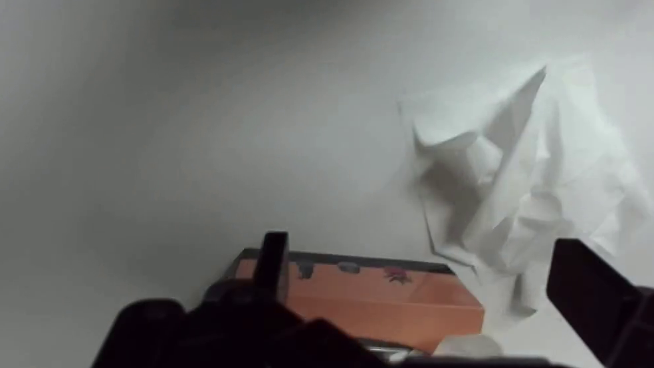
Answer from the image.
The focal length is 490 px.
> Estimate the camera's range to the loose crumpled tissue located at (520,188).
roughly 49.2 cm
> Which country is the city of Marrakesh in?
Morocco
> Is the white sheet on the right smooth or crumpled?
The white sheet is crumpled, with raised folds and creases.
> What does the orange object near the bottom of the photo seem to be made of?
Cardboard or stiff paper
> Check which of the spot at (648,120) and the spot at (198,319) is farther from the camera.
the spot at (648,120)
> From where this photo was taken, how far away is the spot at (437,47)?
roughly 52.8 cm
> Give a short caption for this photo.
Robot gripper above a pale work surface
